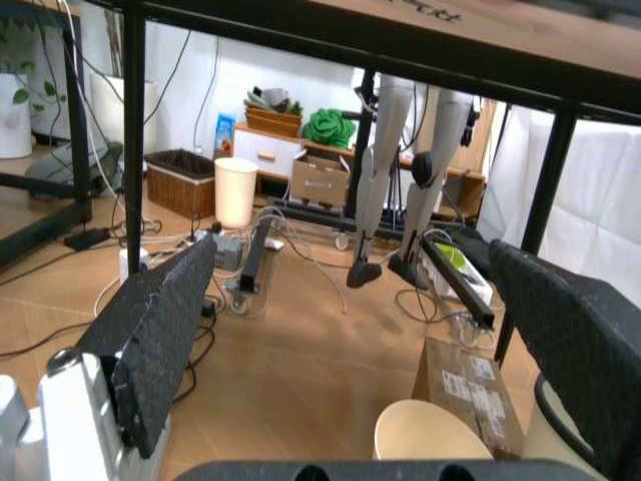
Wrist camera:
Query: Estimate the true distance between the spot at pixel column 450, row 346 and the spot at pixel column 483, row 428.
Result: Roughly 247 mm
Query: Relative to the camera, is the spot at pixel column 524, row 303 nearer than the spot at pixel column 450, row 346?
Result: Yes
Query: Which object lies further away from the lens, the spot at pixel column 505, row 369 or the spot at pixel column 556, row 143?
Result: The spot at pixel column 505, row 369
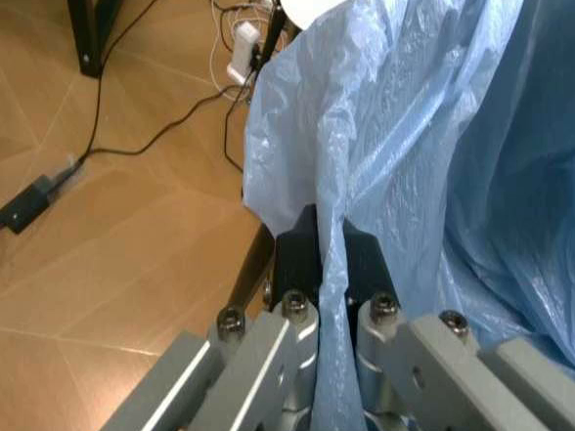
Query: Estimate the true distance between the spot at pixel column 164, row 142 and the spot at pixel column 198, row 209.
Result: Roughly 218 mm
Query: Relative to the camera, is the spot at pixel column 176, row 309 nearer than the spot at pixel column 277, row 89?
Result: No
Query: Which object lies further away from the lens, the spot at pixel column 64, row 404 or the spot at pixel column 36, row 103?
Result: The spot at pixel column 36, row 103
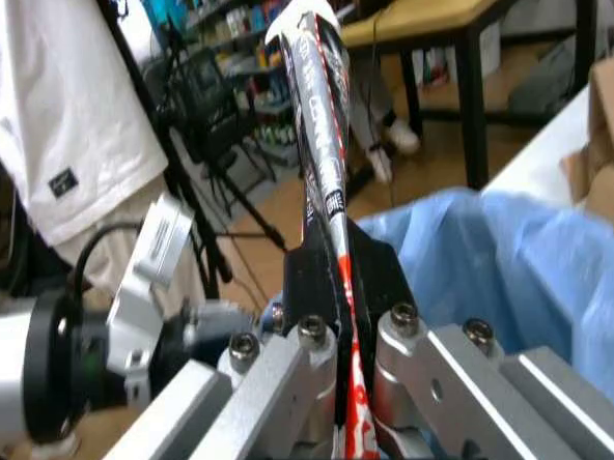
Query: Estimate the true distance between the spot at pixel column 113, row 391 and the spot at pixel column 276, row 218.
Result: Roughly 2021 mm
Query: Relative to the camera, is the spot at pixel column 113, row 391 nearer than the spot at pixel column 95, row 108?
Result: Yes
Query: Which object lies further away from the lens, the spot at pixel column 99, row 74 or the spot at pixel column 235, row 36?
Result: The spot at pixel column 235, row 36
